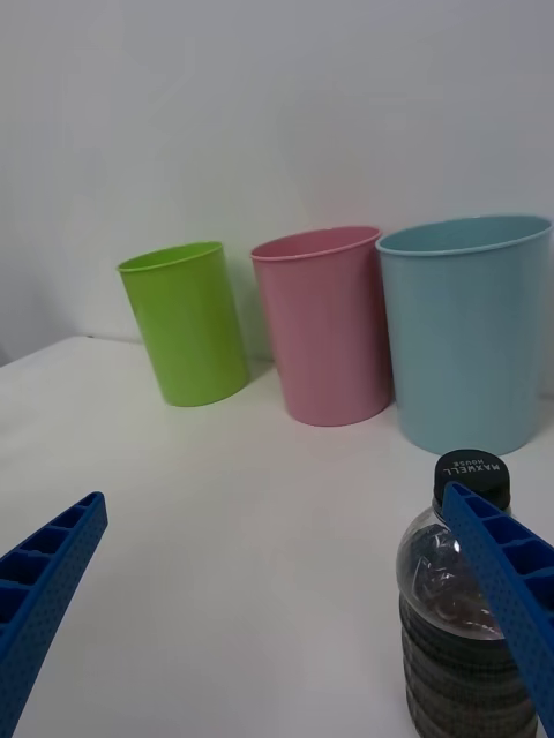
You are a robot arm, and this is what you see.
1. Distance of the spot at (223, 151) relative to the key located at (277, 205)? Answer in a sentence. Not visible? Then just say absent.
absent
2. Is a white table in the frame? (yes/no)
yes
